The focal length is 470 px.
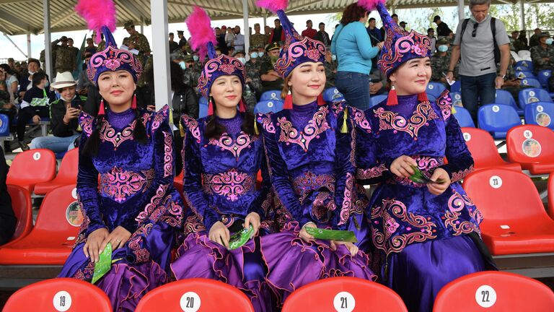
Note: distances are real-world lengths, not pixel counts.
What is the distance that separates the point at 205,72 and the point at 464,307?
1.71 m

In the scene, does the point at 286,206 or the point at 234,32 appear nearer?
the point at 286,206

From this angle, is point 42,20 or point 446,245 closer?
point 446,245

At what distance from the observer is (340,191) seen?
2.30 metres

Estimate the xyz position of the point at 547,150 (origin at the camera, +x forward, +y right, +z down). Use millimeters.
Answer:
(4000, 2313, -46)

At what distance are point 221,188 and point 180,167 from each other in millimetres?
790

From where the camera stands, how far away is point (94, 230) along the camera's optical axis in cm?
236

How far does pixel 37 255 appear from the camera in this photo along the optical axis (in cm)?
271

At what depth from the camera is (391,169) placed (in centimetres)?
226

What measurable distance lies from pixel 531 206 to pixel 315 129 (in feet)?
5.03

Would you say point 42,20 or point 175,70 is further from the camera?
point 42,20

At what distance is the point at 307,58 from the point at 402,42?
480 millimetres

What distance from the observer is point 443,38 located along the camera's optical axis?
32.6 feet

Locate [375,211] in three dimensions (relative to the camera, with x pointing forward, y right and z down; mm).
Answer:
(2389, 503, 282)

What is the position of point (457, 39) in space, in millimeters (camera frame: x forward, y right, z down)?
(5117, 1979, -1276)

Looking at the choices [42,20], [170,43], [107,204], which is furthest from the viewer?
[42,20]

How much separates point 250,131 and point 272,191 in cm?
36

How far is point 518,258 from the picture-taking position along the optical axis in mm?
3428

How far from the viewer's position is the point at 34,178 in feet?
13.3

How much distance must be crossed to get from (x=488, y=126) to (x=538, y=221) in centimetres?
240

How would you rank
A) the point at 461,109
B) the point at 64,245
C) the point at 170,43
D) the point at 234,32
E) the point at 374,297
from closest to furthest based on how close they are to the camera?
1. the point at 374,297
2. the point at 64,245
3. the point at 461,109
4. the point at 170,43
5. the point at 234,32

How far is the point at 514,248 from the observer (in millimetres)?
2564

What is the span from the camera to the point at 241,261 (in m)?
2.13
